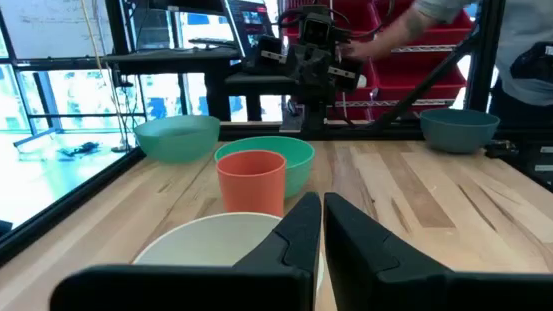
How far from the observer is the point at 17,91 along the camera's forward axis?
319.0 cm

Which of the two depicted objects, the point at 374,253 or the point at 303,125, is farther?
the point at 303,125

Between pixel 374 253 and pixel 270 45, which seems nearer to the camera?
pixel 374 253

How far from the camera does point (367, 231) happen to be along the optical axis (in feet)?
0.244

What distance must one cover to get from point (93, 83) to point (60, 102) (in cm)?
46.8

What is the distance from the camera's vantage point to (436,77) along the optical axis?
69.2 cm

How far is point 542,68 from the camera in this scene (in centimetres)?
79.4

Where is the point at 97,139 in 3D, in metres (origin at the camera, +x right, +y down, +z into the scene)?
(-1.824, -0.164, 3.361)

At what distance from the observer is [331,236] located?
0.289ft

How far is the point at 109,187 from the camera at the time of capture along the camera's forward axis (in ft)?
1.857

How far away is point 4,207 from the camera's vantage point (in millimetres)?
2313

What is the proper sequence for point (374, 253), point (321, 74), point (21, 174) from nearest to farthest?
point (374, 253)
point (321, 74)
point (21, 174)

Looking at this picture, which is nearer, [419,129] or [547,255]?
[547,255]

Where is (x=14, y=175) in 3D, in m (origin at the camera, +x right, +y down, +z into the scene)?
(-2.238, 0.170, 2.837)

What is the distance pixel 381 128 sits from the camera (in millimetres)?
750

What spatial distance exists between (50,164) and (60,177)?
39.2 cm

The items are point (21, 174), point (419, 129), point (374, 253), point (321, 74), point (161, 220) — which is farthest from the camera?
point (21, 174)

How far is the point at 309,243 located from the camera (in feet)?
0.226

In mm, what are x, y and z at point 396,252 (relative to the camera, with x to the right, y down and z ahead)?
(24, 19, 64)

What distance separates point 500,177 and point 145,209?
58.1cm

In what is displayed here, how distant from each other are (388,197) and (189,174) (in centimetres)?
35.1

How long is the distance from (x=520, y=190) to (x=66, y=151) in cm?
382.0

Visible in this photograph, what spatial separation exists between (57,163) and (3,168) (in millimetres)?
431
